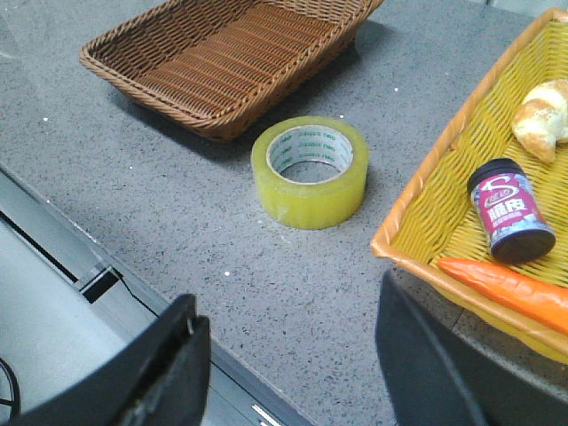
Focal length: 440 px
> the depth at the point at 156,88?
The camera is 55.7 centimetres from the point at 156,88.
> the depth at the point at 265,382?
The camera is 32.7 centimetres from the point at 265,382.
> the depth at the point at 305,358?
The camera is 33.5 centimetres from the point at 305,358.
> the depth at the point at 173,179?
The camera is 46.9 centimetres from the point at 173,179.
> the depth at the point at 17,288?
The camera is 135.2 centimetres from the point at 17,288.
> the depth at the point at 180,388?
The camera is 9.2 centimetres from the point at 180,388.
